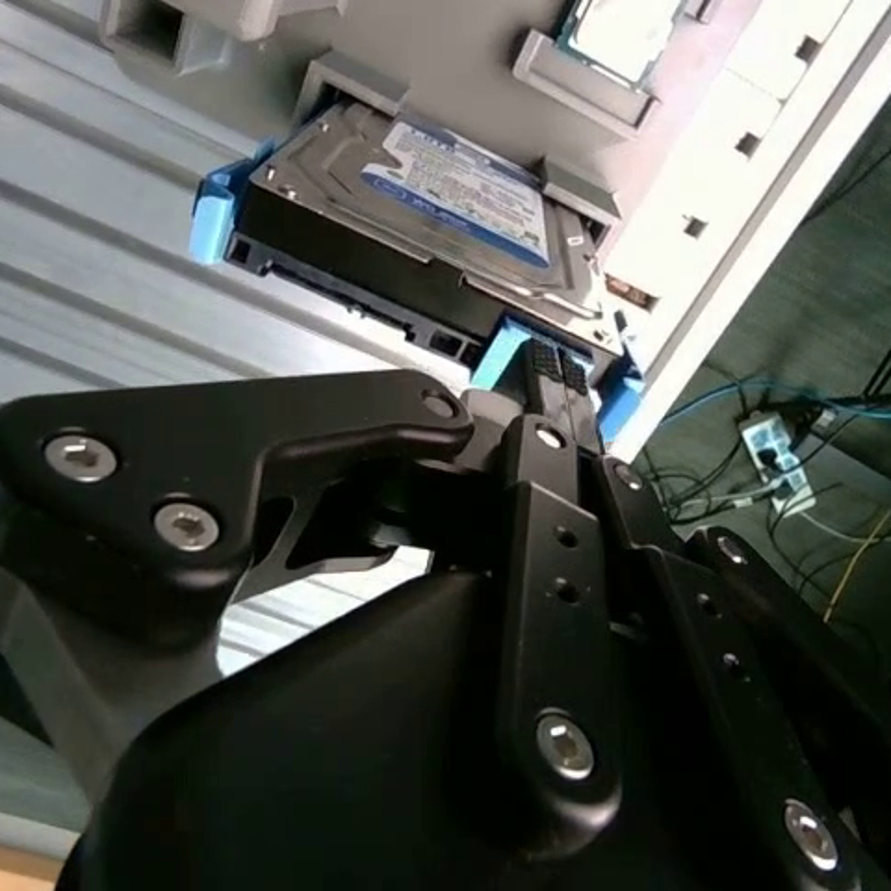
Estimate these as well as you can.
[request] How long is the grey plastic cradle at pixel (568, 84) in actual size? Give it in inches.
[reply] 2.2 inches
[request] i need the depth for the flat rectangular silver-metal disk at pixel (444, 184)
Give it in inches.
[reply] 9.1 inches
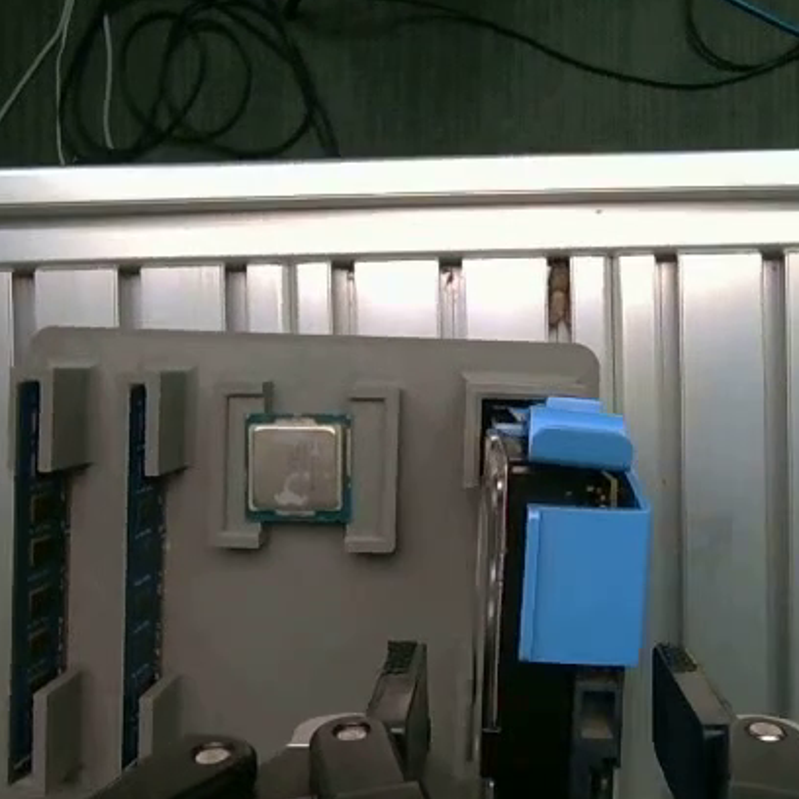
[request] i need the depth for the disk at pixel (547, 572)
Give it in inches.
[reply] 5.0 inches
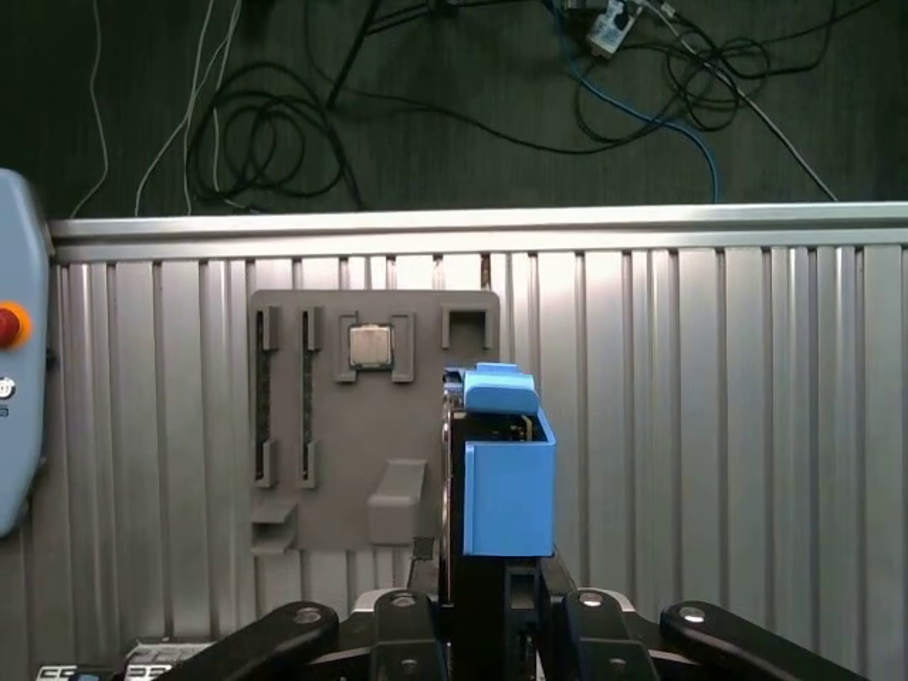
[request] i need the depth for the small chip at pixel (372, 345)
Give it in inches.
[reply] 17.9 inches
